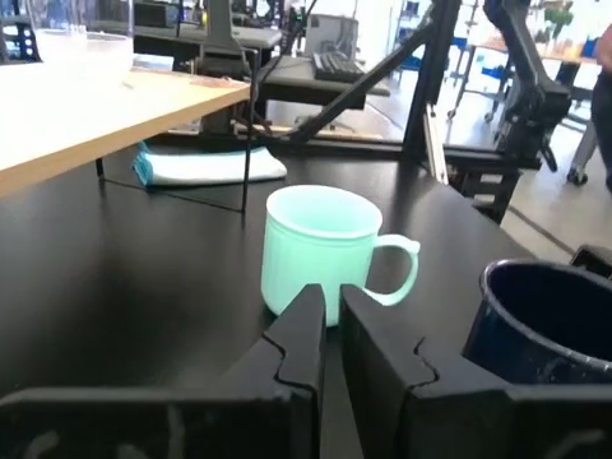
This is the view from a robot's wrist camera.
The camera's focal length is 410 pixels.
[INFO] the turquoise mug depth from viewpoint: 27 centimeters
